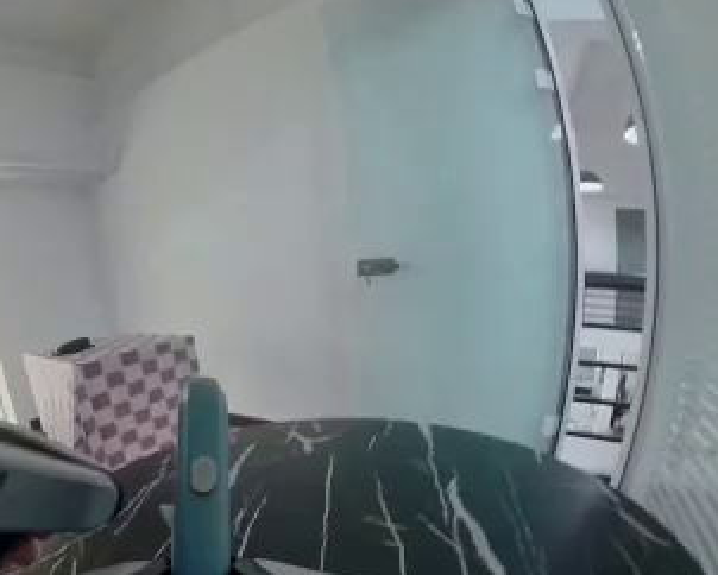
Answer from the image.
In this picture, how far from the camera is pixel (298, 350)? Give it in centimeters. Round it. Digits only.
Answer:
198
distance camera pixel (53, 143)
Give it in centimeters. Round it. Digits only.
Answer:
220
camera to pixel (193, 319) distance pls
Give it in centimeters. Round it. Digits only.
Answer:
225
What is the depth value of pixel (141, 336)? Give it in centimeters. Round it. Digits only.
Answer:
170
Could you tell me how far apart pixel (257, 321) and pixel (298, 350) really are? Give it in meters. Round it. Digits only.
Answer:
0.31
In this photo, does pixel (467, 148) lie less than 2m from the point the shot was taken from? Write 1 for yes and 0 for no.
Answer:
1
